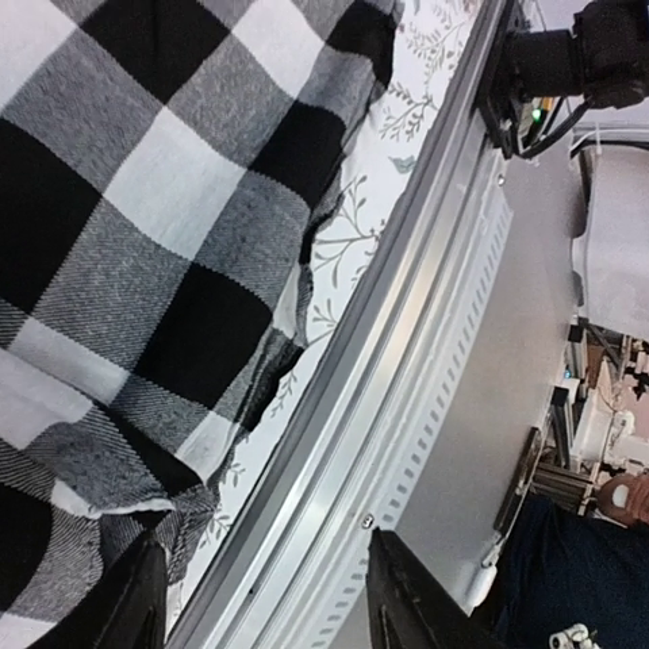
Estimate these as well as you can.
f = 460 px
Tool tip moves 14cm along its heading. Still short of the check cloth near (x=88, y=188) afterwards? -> No.
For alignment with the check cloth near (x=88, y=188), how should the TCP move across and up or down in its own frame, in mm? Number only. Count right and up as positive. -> -52, 68
